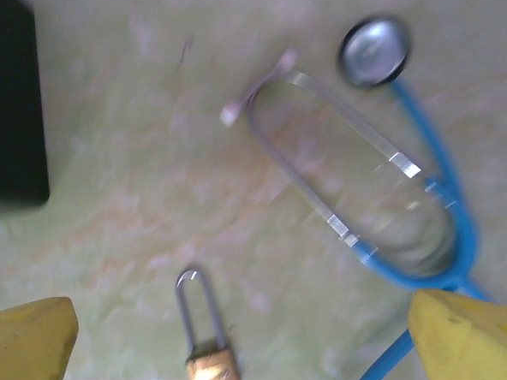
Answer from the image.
Compared with the fingertips, the small brass padlock sits off to the side by 0.018 meters left.
The approach depth from the fingertips to the small brass padlock is about 0.075 meters.
In the eye-in-hand camera, the up/down gap between the gripper's aim and the small brass padlock is 0.127 meters down.
